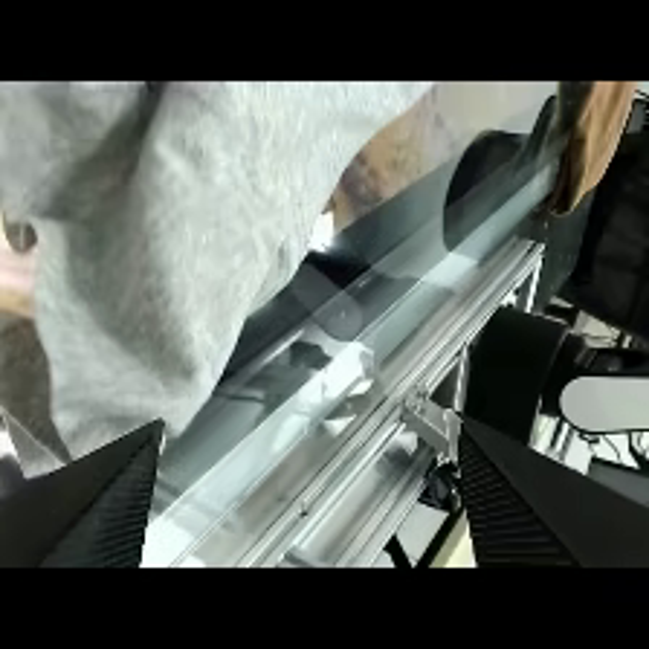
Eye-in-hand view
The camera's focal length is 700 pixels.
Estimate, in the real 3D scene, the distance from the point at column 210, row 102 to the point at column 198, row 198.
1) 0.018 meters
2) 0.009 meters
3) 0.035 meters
3) 0.035 meters

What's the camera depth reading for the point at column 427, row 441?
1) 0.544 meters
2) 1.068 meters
1) 0.544 meters

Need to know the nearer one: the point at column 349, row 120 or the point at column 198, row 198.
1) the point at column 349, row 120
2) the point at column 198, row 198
2) the point at column 198, row 198

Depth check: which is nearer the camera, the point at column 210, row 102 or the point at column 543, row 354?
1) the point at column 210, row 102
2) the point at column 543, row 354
1) the point at column 210, row 102

